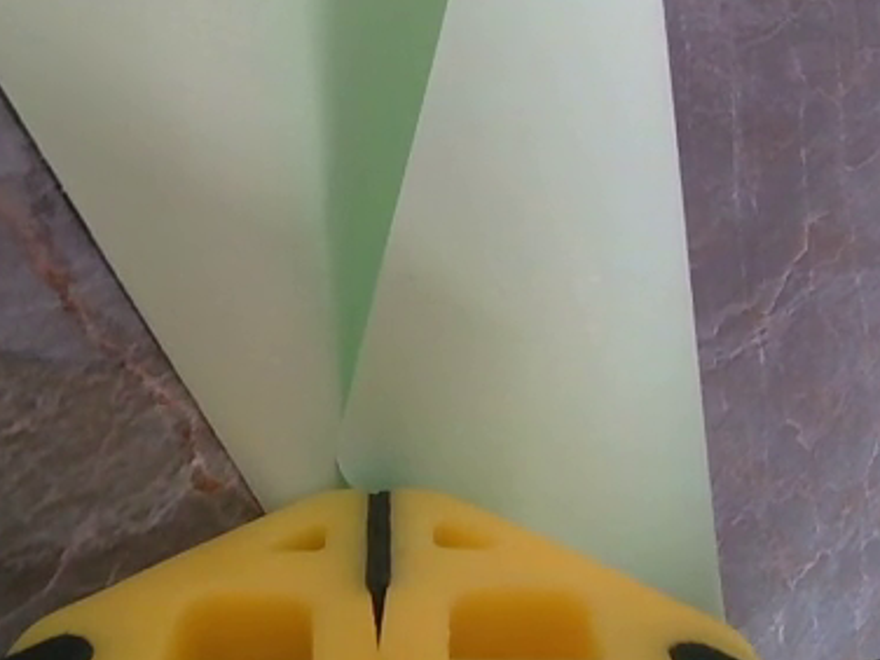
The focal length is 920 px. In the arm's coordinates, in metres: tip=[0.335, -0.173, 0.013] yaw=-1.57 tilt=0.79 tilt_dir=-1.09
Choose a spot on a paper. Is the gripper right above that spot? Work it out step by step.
Paper: pixel (541, 148)
Spot straight below the gripper: (356, 526)
Error right in the image ≈ 0.028 m
Error up in the image ≈ 0.038 m
Image right, in the arm's axes = (cos(yaw), sin(yaw)) = (cos(-1.57), sin(-1.57)) = (0.001, -1.000)
Image up, in the arm's axes = (-sin(yaw), cos(yaw)) = (1.000, 0.001)
Move = error right × image right + error up × image up = 0.028 × (0.001, -1.000) + 0.038 × (1.000, 0.001) = (0.038, -0.028) m
Goal = tip + move = (0.335, -0.173) + (0.038, -0.028) = (0.373, -0.201) m
Length of the move = √(0.038² + (-0.028)²) = 0.047 m
Lined up (within 0.02 m)? 0.047 ≥ 0.02, so no
